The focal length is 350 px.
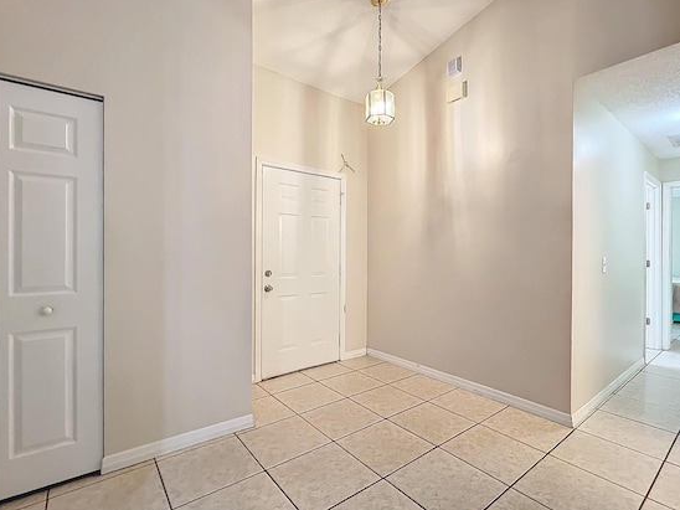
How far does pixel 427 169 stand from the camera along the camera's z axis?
3.36 metres

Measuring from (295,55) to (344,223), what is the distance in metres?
1.69

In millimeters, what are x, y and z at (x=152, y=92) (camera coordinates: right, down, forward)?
(-1087, -949, 2099)

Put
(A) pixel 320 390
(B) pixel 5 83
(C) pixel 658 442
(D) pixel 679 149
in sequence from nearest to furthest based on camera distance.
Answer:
(B) pixel 5 83
(C) pixel 658 442
(A) pixel 320 390
(D) pixel 679 149

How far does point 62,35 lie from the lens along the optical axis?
186cm

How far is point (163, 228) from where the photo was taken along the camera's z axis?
214cm

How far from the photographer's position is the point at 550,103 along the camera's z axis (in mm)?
2386

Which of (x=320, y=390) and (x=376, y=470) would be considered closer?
(x=376, y=470)

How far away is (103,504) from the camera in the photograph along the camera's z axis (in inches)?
68.8

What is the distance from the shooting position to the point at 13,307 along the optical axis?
5.92 ft

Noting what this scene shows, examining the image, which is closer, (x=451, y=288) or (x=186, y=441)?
(x=186, y=441)

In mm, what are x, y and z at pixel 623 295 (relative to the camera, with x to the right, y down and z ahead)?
(2598, 372, 3053)

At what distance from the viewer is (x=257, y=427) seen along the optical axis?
2458mm

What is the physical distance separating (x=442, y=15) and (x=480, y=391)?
10.5 ft

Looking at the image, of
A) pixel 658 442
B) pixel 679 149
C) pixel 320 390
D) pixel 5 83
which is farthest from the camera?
pixel 679 149

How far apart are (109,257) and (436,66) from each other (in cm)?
311

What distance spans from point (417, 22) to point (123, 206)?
2.70m

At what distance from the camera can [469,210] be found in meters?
2.98

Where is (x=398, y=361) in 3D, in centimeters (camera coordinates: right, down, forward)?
(63, 113, 370)

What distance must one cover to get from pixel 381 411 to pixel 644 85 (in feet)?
9.77

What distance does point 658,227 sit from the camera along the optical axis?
399cm

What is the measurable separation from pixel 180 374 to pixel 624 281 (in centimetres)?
371

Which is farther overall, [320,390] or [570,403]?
[320,390]
